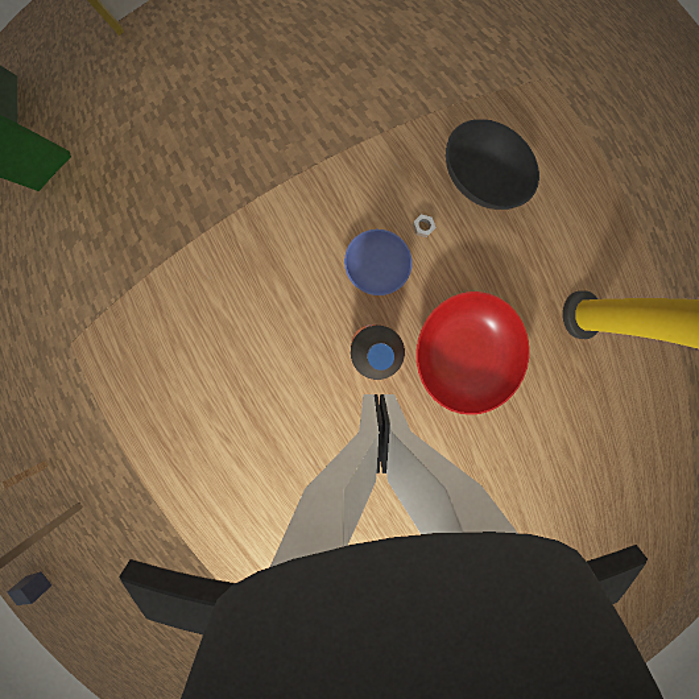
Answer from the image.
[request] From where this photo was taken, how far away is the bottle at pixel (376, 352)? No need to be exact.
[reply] Seen from the camera, the bottle at pixel (376, 352) lies at a depth of 384 mm.
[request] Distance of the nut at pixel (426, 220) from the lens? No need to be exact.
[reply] The distance between the lens and the nut at pixel (426, 220) is 525 mm.
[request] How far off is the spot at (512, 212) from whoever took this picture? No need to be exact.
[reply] From the viewpoint of this photo, the spot at (512, 212) is 530 mm away.
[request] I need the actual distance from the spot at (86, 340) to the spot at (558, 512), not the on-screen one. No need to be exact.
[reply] From the spot at (86, 340) to the spot at (558, 512) it is 1049 mm.
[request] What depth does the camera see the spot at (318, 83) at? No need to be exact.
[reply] From where the picture was taken, the spot at (318, 83) is about 1111 mm away.
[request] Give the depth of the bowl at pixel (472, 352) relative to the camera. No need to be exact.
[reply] The estimated depth of the bowl at pixel (472, 352) from the camera is 548 mm.
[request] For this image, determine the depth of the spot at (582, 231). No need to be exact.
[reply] From the lens, the spot at (582, 231) is about 530 mm away.
